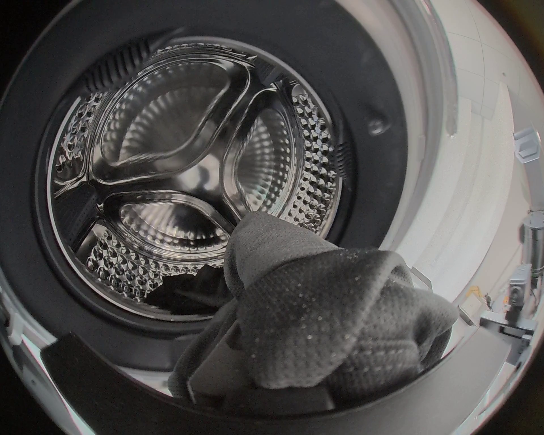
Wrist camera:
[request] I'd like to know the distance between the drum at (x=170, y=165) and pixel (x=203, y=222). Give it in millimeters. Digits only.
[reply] 159
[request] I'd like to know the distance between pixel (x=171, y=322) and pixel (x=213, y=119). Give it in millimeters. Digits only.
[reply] 338
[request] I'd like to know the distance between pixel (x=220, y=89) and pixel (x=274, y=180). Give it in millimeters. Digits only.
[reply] 250
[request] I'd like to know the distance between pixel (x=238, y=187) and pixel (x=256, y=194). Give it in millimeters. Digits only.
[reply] 60
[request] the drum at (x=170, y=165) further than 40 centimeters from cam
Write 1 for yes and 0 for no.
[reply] 0
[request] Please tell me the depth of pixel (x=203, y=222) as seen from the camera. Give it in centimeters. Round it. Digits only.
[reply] 35
